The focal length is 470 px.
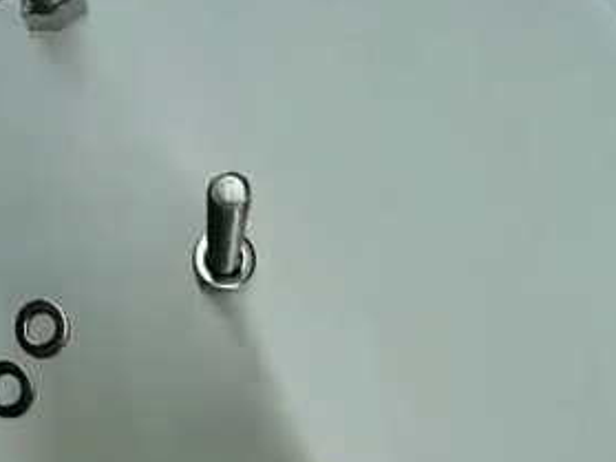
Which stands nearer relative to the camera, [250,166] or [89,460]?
[89,460]

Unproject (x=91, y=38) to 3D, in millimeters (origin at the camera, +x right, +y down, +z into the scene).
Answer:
(-89, -87, 175)

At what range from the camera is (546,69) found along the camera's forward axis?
8.79 inches

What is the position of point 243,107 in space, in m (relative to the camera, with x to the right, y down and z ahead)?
(-0.023, -0.048, 0.174)

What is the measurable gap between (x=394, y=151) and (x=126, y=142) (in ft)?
0.34

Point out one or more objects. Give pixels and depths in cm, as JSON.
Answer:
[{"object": "small threaded stud", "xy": [226, 226], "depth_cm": 10.8}]

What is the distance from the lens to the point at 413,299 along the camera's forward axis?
161 mm

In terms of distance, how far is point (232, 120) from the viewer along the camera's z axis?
0.17 metres

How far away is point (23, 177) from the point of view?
0.485 ft

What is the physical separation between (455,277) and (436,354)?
30mm

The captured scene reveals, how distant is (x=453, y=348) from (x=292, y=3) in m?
0.16

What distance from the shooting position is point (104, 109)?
16.4cm

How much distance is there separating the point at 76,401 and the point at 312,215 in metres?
0.10

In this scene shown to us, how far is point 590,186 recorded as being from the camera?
0.20 meters

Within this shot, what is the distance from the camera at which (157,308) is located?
0.467 feet

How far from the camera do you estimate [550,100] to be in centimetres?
21.5

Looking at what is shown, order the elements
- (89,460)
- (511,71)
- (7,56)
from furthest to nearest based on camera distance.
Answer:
1. (511,71)
2. (7,56)
3. (89,460)

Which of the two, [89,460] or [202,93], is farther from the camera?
[202,93]
